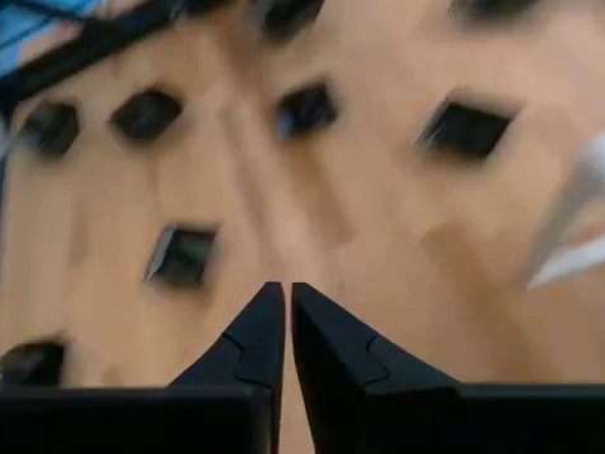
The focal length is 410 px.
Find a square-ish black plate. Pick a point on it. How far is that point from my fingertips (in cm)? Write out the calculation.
Where the fingertips would meet: at (291, 296), depth: about 10.9 cm
Square-ish black plate: at (184, 247), depth: about 40.2 cm
Ahead = object depth - fingertip depth = 40.2 - 10.9 = 29.3 cm
Right of the fingertips: about -7.7 cm
Down from the fingertips: about 0.2 cm
Straight-line distance = sqrt(ahead^2 + right^2 + down^2) = sqrt(29.3^2 + (-7.7)^2 + 0.2^2) = 30.3 cm
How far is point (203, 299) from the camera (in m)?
0.378
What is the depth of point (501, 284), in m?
0.301
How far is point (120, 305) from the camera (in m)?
0.405
